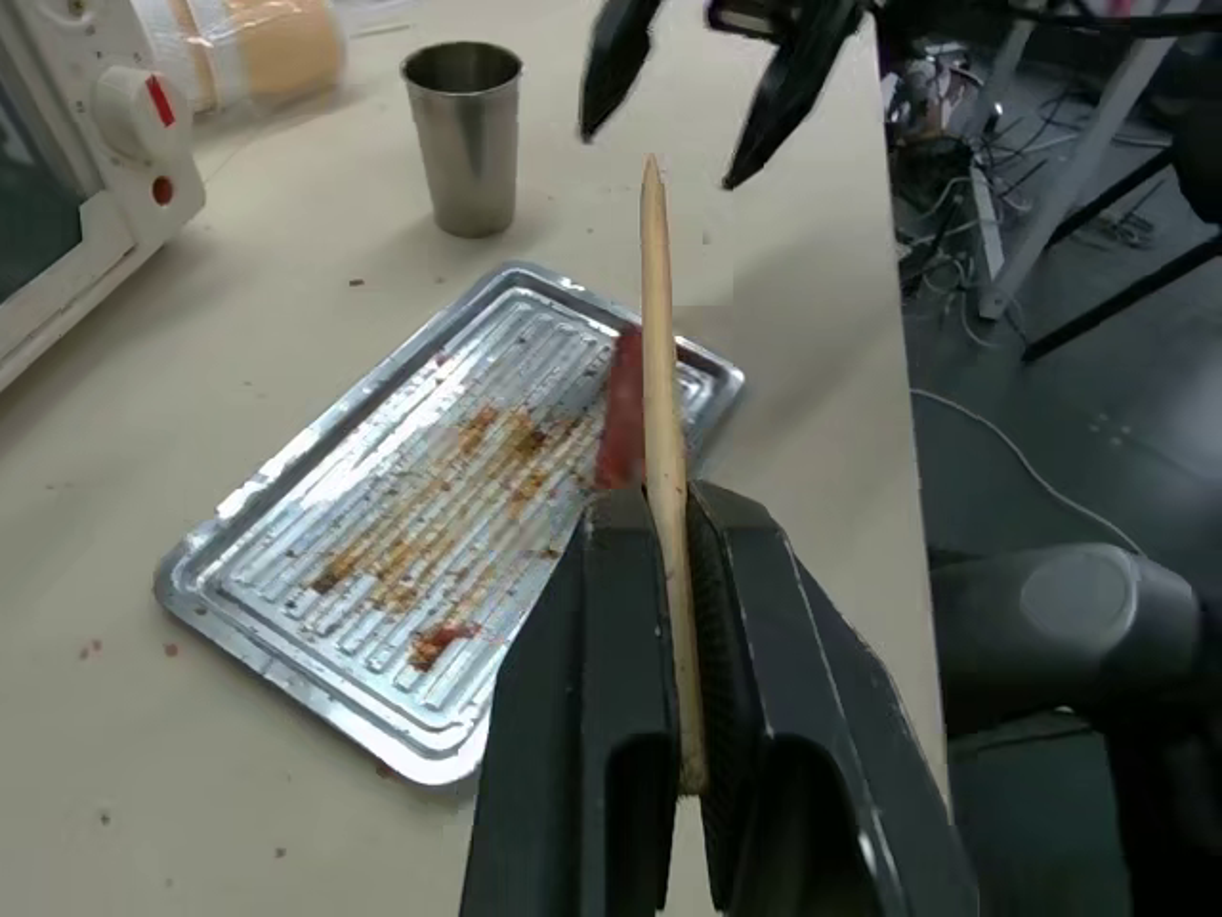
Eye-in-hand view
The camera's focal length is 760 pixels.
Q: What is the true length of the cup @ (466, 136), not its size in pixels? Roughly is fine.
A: 10cm.
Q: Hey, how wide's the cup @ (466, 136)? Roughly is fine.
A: 5cm.
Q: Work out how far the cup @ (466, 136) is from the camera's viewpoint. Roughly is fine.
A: 36cm.
